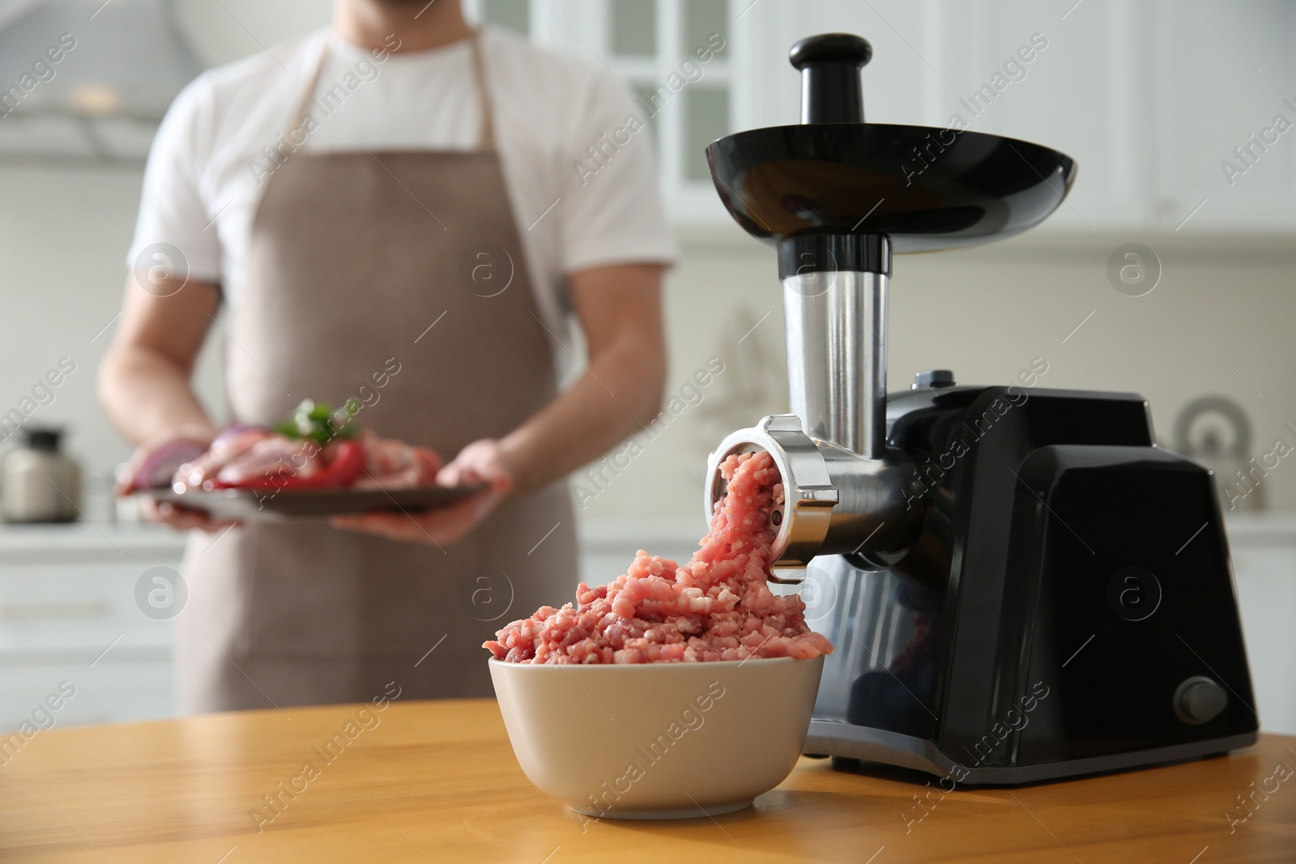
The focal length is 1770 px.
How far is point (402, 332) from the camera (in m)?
1.619
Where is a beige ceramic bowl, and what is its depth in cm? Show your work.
Position in the image: (658, 732)
Opposite edges: (509, 734), (809, 725)
Span in pixels = sqrt((809 - 509)^2 + (734 - 725)^2) = 300 px
Actual span ≈ 13.8 cm
Depth = focal length * actual span / span in pixels = 1770 * 13.8 / 300 = 81.4 cm
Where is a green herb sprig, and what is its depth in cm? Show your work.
Position in the image: (321, 421)
Opposite edges: (274, 427), (354, 417)
Span in pixels = sqrt((354 - 274)^2 + (427 - 417)^2) = 81 px
Actual span ≈ 6.9 cm
Depth = focal length * actual span / span in pixels = 1770 * 6.9 / 81 = 150.8 cm
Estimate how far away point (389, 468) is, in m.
1.503
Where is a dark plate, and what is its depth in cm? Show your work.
Position in the image: (311, 501)
Opposite edges: (140, 494), (479, 488)
Span in pixels = sqrt((479 - 140)^2 + (494 - 488)^2) = 339 px
Actual span ≈ 26.1 cm
Depth = focal length * actual span / span in pixels = 1770 * 26.1 / 339 = 136.3 cm
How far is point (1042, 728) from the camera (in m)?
0.889
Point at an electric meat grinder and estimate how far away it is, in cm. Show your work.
Position in the image: (965, 485)
Opposite edges: (794, 49), (1105, 770)
Span in pixels = sqrt((1105 - 794)^2 + (770 - 49)^2) = 785 px
Actual span ≈ 40.2 cm
Depth = focal length * actual span / span in pixels = 1770 * 40.2 / 785 = 90.6 cm
